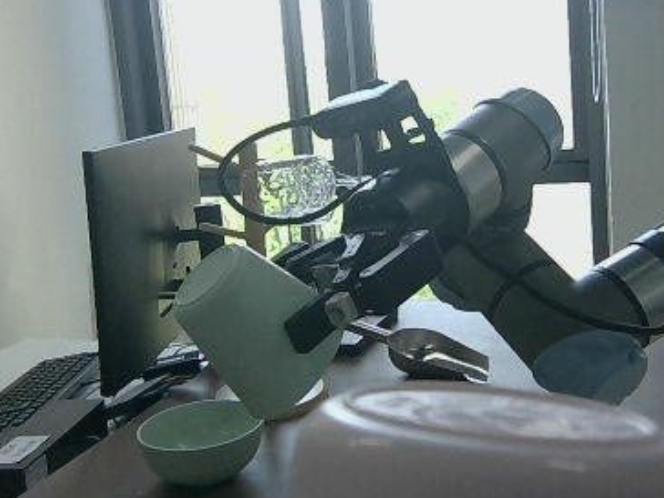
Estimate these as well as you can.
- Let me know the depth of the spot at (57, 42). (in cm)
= 292
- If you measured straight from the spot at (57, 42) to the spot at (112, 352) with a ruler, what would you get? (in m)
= 2.08
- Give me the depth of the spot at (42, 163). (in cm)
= 285
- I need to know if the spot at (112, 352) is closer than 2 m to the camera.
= Yes
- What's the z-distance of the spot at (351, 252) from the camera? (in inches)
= 20
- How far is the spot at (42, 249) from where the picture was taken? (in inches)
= 112
